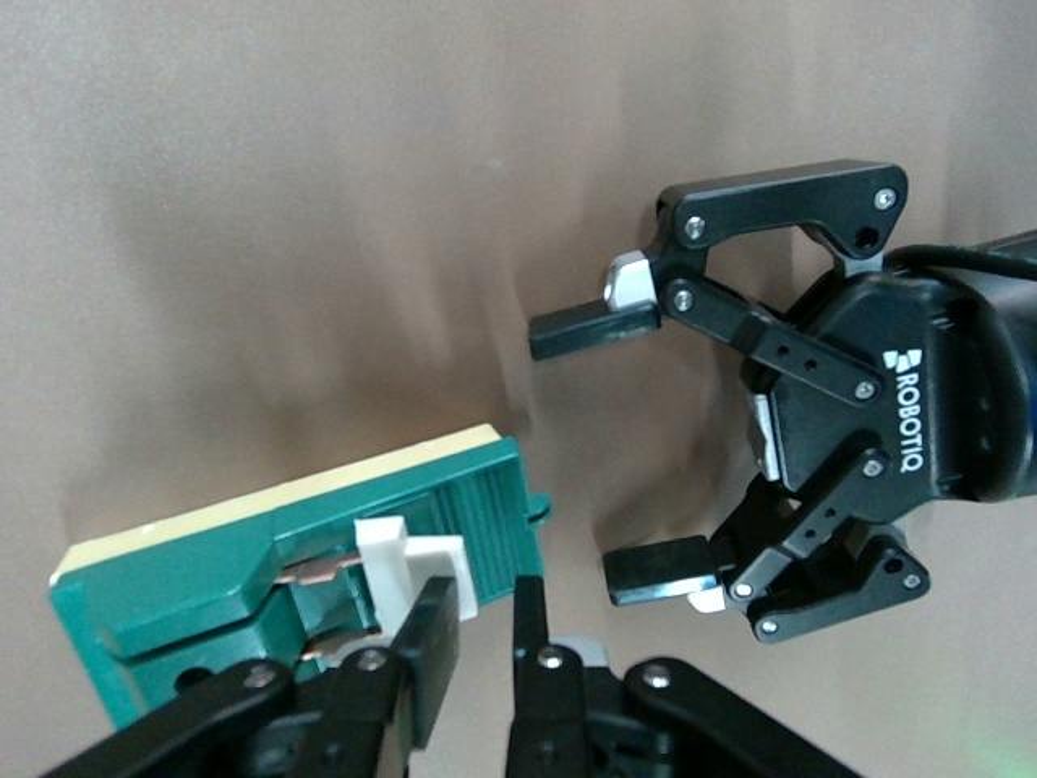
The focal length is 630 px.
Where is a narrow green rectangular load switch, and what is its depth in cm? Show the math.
Location: (253, 576)
Edges: (73, 645), (548, 505)
Size in pixels = sqrt((548 - 73)**2 + (645 - 505)**2) = 495 px
Actual size ~ 12.1 cm
Depth = focal length * actual size / size in pixels = 630 * 12.1 / 495 = 15.4 cm
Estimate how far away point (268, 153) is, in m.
0.155
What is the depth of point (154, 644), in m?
0.135
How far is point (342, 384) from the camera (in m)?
0.176
